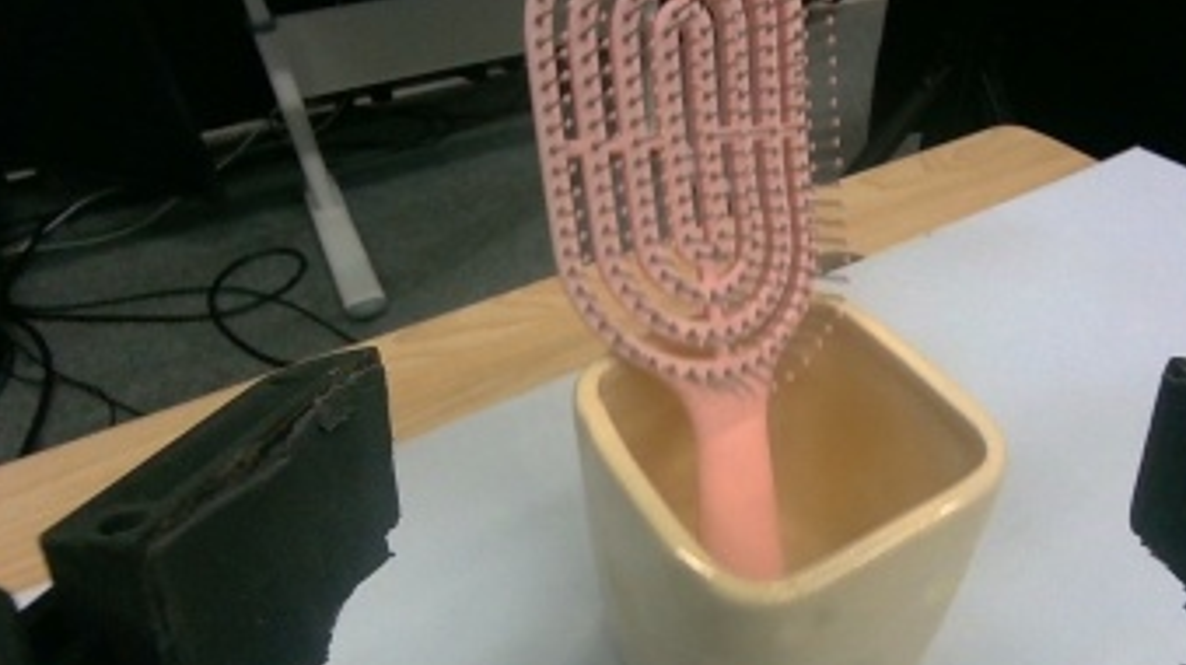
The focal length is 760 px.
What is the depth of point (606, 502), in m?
0.181
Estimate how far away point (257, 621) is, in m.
0.065
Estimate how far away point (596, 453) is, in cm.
17.4
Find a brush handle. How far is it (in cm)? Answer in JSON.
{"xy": [732, 414], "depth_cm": 19.3}
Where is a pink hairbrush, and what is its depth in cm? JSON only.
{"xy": [662, 12], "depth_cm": 17.5}
